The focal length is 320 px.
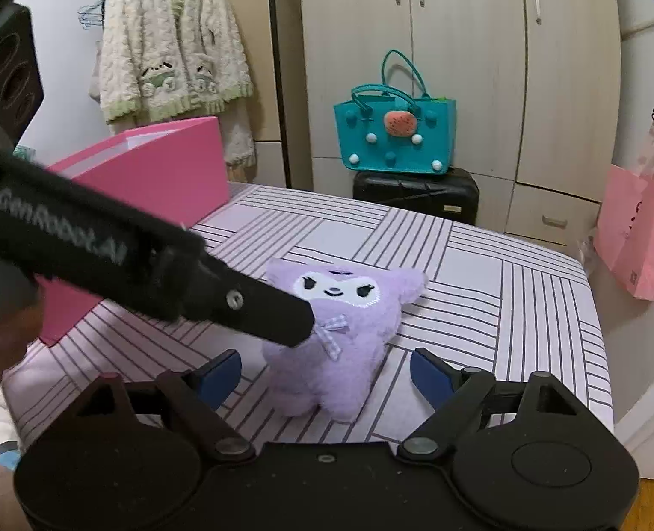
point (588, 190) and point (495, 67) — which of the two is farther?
point (588, 190)

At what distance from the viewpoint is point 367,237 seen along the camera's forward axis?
28.5 centimetres

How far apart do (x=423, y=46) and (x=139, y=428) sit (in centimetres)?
100.8

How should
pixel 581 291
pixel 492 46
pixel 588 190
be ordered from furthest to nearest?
1. pixel 588 190
2. pixel 492 46
3. pixel 581 291

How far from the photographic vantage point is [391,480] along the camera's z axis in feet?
0.16

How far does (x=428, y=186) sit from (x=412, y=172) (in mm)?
59

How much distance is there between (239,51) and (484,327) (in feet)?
3.75

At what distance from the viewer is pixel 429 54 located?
2.431 ft

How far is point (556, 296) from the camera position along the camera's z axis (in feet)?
0.68

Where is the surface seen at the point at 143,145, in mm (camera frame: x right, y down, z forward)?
(-160, -108, 233)

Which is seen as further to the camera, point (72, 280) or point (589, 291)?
point (589, 291)

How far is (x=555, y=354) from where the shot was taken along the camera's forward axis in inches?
6.26

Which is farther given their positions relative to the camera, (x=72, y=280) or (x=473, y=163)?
(x=473, y=163)

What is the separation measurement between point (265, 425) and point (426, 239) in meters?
0.21

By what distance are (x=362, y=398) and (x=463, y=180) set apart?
77.7 centimetres

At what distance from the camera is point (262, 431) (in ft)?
0.44

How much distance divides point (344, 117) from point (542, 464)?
83.7cm

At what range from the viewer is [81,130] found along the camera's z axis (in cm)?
102.0

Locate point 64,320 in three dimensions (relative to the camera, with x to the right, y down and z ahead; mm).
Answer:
(-207, 40, 185)

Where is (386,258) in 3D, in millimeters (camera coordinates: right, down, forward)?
(48, -6, 256)

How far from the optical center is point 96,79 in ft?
3.08

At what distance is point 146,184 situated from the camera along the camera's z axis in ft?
0.81

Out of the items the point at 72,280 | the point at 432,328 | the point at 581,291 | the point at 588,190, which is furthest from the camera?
the point at 588,190
